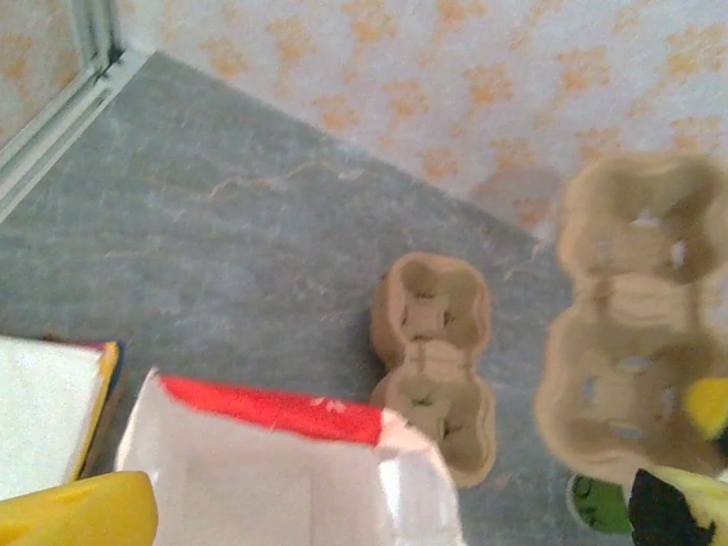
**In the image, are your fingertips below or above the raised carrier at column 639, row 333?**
below

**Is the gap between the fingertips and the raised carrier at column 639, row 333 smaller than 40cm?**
yep

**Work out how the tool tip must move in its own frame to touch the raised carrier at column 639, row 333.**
right: 14.8cm, then down: 7.1cm, then forward: 19.4cm

